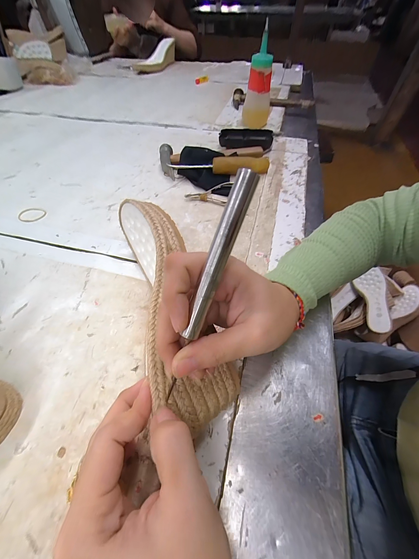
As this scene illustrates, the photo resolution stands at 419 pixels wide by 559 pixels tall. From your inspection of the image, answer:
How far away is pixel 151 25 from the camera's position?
37.74 inches

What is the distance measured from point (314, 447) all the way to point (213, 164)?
0.419 meters

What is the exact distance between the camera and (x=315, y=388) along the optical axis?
217 millimetres

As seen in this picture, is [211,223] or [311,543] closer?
[311,543]

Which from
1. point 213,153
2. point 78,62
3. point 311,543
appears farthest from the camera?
point 78,62

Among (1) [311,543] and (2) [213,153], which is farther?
(2) [213,153]

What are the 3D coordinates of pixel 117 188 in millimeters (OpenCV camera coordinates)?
(-167, -165, 410)

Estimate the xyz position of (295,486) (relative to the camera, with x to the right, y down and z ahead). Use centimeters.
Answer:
(6.7, 16.1, 17.6)

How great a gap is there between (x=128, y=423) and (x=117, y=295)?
0.532 ft

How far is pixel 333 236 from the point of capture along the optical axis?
0.245 meters

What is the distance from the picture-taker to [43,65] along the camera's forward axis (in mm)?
803

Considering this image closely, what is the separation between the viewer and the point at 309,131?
1.971 feet

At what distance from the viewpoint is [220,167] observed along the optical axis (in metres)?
0.407

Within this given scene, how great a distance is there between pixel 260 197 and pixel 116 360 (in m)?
0.326

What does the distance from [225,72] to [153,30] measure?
42.7 cm

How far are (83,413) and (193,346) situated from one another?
13.1 cm

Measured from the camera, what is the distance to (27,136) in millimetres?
548

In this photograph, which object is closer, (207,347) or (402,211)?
(207,347)

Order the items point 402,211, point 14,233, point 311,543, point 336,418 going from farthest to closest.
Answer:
point 14,233, point 402,211, point 336,418, point 311,543

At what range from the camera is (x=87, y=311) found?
0.830 ft

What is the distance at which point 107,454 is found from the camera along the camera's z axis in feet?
0.387

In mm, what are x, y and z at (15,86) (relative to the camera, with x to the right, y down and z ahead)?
(-650, -645, 758)

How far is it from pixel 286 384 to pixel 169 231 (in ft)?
0.609
